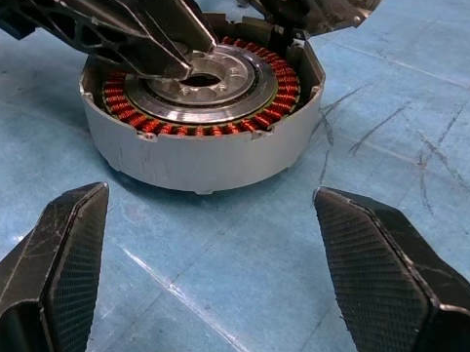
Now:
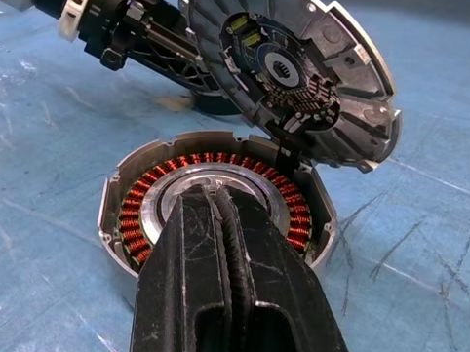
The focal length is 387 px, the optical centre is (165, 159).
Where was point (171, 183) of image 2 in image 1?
hidden
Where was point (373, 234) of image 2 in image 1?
[356, 116]
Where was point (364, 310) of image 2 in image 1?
[341, 177]
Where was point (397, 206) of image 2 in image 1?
[382, 94]
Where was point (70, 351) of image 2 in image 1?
hidden
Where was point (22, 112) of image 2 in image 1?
hidden
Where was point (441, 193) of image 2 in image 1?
[427, 83]
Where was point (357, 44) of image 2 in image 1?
out of view
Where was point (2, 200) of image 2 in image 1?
out of view
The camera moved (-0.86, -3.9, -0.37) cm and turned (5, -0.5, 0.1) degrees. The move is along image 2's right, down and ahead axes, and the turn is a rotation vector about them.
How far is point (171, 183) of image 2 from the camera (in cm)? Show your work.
In image 1: hidden, so can't triangulate
Depth by eye ≈ 17.1 cm
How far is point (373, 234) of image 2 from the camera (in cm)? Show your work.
In image 1: (356, 116)
Lens distortion: small
With the camera's turn undone = (356, 116) rotated by (-5, 0.5, -0.1) degrees = (359, 149)
Shift in y = 149 - 234 = -85 px
Pixels from centre = 149 - 159 = -10 px
Depth = (focal length · move down - pixels from centre · move ahead) / shift = (387 · (-3.9) - (-10) · (-0.37)) / (-85) = (-1509.3 - 3.7) / (-85) = -1513 / (-85) = 17.8 cm
